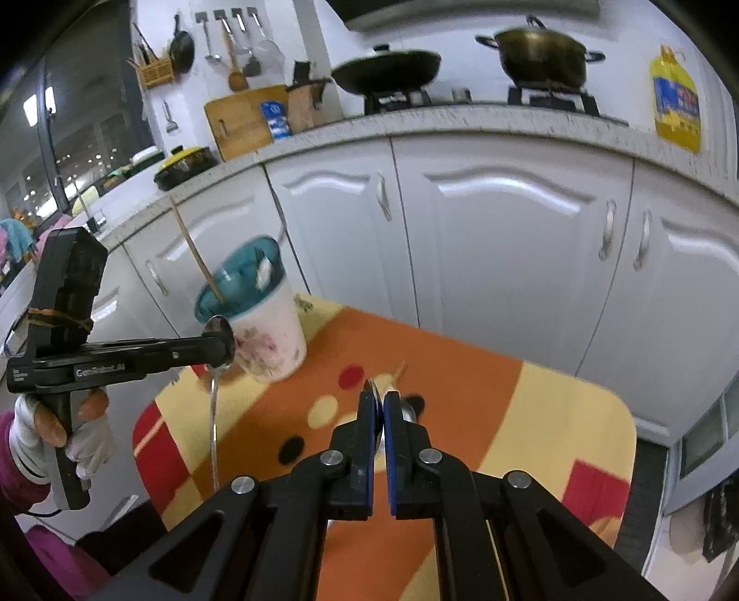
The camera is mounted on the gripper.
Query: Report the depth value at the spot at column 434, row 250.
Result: From where the picture was taken, the spot at column 434, row 250 is about 59.8 cm away.
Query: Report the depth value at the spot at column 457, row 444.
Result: From where the picture was taken, the spot at column 457, row 444 is about 23.7 cm away.
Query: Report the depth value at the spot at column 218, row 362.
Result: From where the picture was taken, the spot at column 218, row 362 is about 19.0 cm away.
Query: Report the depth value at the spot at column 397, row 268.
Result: From where the picture was taken, the spot at column 397, row 268 is about 70.3 cm away.
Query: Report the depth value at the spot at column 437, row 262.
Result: From where the picture was taken, the spot at column 437, row 262 is about 61.2 cm away.
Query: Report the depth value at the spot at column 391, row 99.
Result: From where the picture was taken, the spot at column 391, row 99 is about 64.5 cm away.
